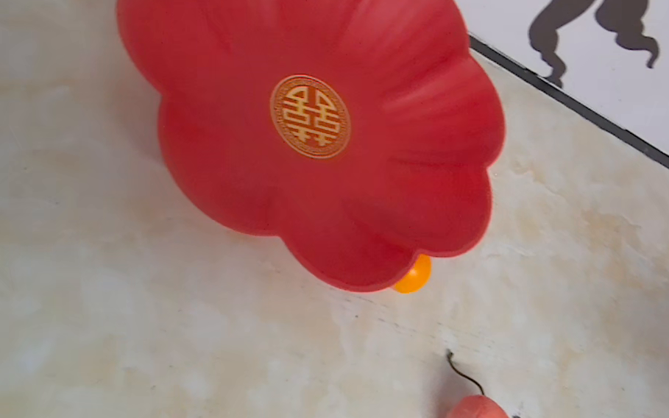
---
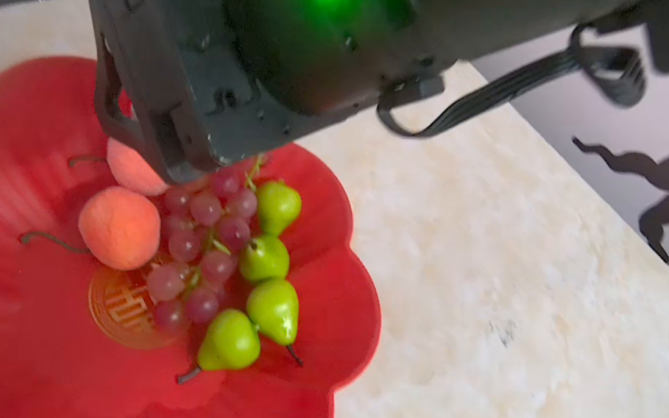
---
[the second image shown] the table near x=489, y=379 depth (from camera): 14.0 in
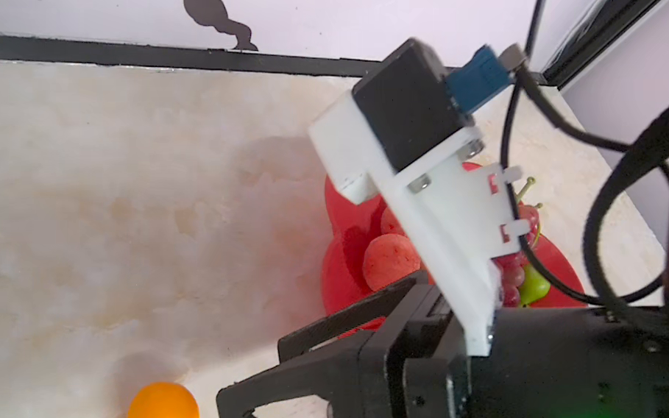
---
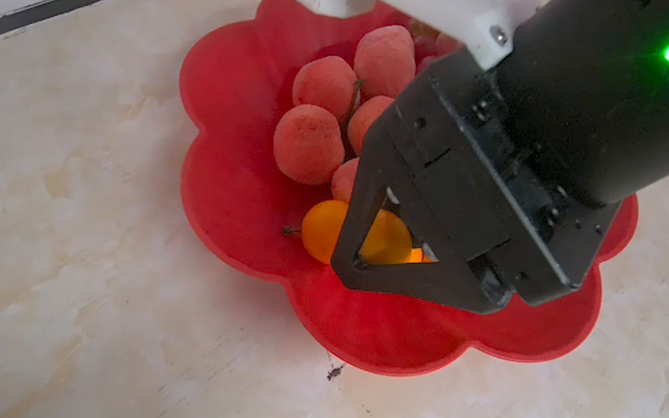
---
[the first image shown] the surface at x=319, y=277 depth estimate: 9.9 in
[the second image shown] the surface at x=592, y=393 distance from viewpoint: 15.5 in
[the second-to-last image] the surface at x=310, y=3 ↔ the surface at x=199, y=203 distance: 9.0 in
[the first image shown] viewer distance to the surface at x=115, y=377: 9.3 in
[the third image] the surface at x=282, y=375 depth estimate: 6.7 in
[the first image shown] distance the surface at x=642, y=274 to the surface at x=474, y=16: 10.9 in
